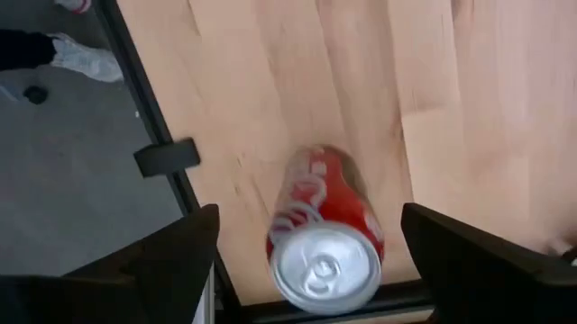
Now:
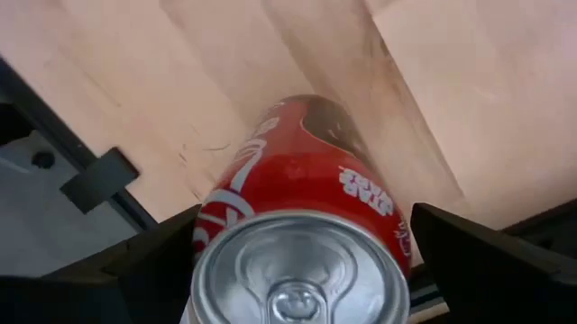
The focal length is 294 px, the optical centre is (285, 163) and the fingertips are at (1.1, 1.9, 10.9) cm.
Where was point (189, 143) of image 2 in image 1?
[247, 153]
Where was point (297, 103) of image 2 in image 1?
[335, 157]
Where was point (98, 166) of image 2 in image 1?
[173, 148]
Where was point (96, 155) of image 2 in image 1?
[173, 137]
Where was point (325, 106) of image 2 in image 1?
[351, 164]
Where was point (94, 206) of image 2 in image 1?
[153, 174]
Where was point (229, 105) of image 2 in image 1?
[284, 132]
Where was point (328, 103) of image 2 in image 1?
[352, 162]
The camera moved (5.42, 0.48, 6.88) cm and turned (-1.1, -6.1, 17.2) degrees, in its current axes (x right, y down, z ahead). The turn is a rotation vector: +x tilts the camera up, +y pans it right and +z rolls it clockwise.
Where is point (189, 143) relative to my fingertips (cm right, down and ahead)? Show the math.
Same point in image 1: (247, 153)
Lens distortion: small
Corrected for the turn = (247, 153) rotated by (1.1, 6.1, -17.2) degrees = (276, 154)
Disparity in x = 276 − 189 = 87 px
Pixels from centre = 276 − 285 = -9 px
Depth = (focal length × move right − pixels from centre × move ahead) ÷ disparity = (294 × 5.42 − (-9) × 6.88) ÷ 87 = (1593.48 − (-61.92)) ÷ 87 = 1655.4 ÷ 87 = 19.0 cm
Right of the camera = (x − centre x) × depth ÷ focal length = (189 − 285) × 19.0 ÷ 294 = -6.2 cm
Down from the camera = (y − centre y) × depth ÷ focal length = (143 − 163) × 19.0 ÷ 294 = -1.3 cm
From the fingertips = (right, down, depth) − fingertips = (-6.2, -1.3, 19.0) − (1.1, 1.9, 10.9) = (-7.3, -3.2, 8.1) cm
If I closed now, would that point be between the fingertips? no
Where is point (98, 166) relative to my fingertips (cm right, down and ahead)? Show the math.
Same point in image 1: (173, 148)
Lens distortion: small
Corrected for the turn = (173, 148) rotated by (1.1, 6.1, -17.2) degrees = (207, 171)
Disparity in x = 207 − 98 = 109 px
Pixels from centre = 207 − 285 = -78 px
Depth = (focal length × move right − pixels from centre × move ahead) ÷ disparity = (294 × 5.42 − (-78) × 6.88) ÷ 109 = (1593.48 − (-536.64)) ÷ 109 = 2130.12 ÷ 109 = 19.5 cm
Right of the camera = (x − centre x) × depth ÷ focal length = (98 − 285) × 19.5 ÷ 294 = -12.4 cm
Down from the camera = (y − centre y) × depth ÷ focal length = (166 − 163) × 19.5 ÷ 294 = 0.2 cm
From the fingertips = (right, down, depth) − fingertips = (-12.4, 0.2, 19.5) − (1.1, 1.9, 10.9) = (-13.5, -1.7, 8.6) cm
If I closed now, would that point be between the fingertips? no
